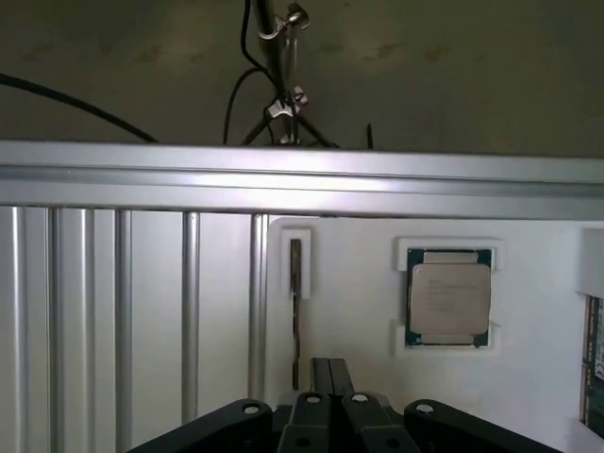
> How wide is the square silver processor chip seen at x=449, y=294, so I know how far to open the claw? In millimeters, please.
Maybe 41 millimeters.
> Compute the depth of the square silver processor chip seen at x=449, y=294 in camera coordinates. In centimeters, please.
Somewhere near 19.1 centimeters.
